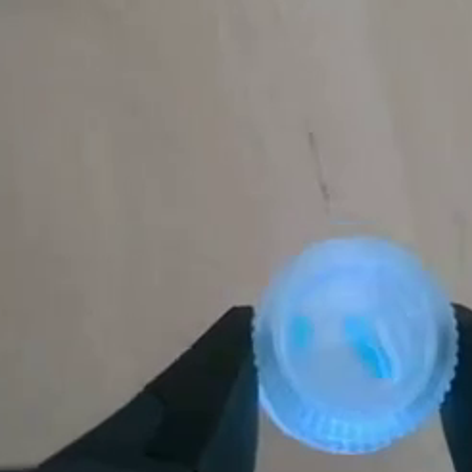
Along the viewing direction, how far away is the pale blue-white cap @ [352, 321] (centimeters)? Roughly 9.1 cm
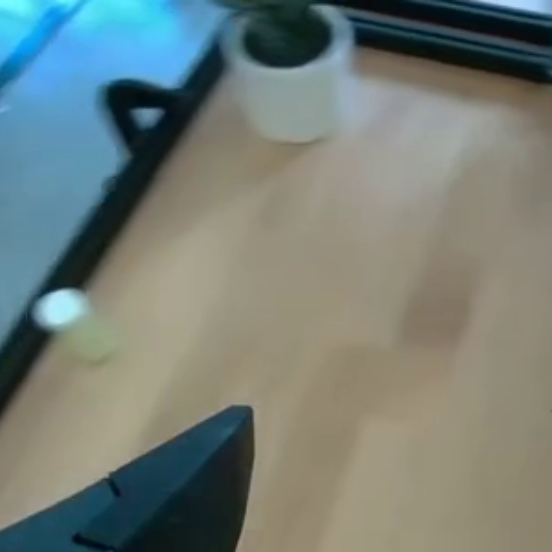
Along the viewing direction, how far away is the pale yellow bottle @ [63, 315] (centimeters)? Roughly 38.2 cm
